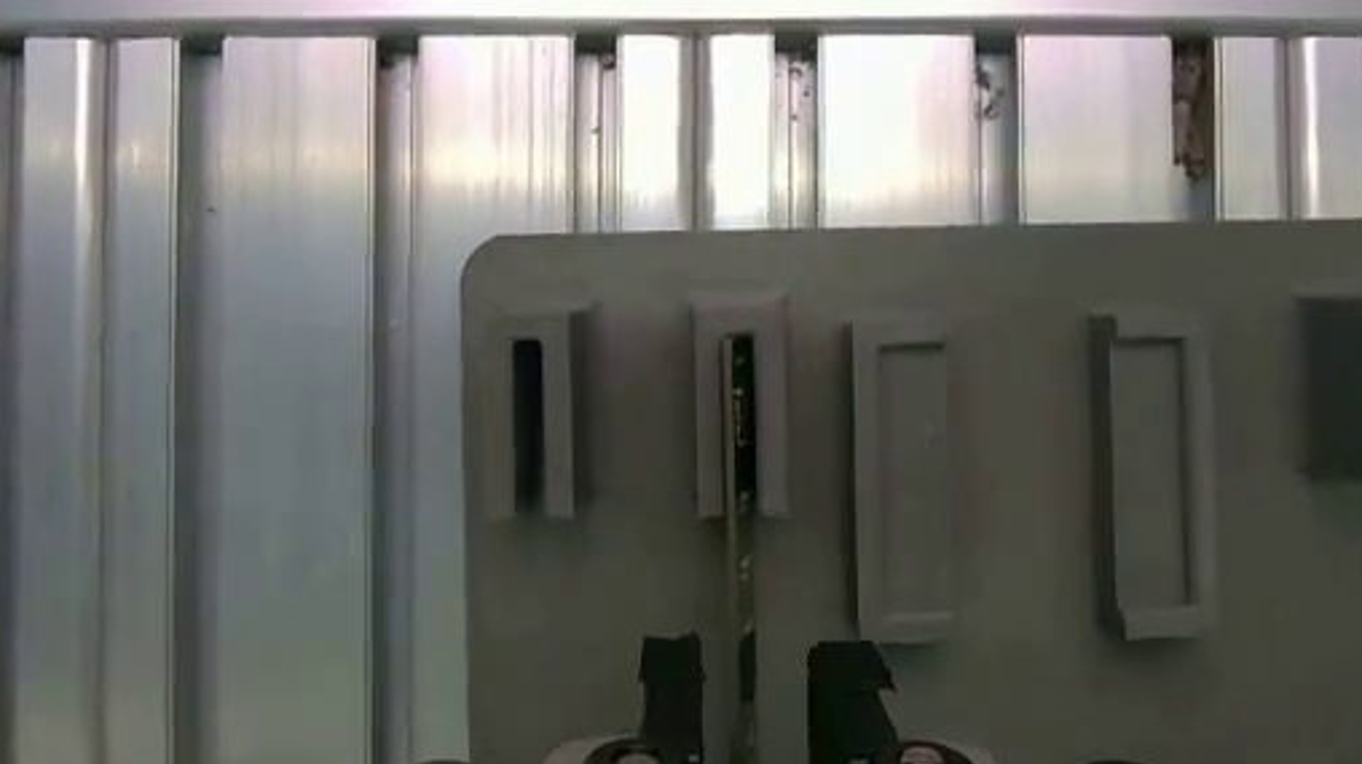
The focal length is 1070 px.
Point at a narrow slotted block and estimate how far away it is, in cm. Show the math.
Location: (1151, 355)
Edges: (1151, 309), (1157, 636)
Span in the image = sqrt((1157 - 1151)**2 + (636 - 309)**2) = 327 px
Physical span ~ 5.9 cm
Distance = focal length * physical span / span in the image = 1070 * 5.9 / 327 = 19.3 cm
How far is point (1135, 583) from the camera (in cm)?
19.3
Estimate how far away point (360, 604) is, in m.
0.21
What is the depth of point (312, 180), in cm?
21.3
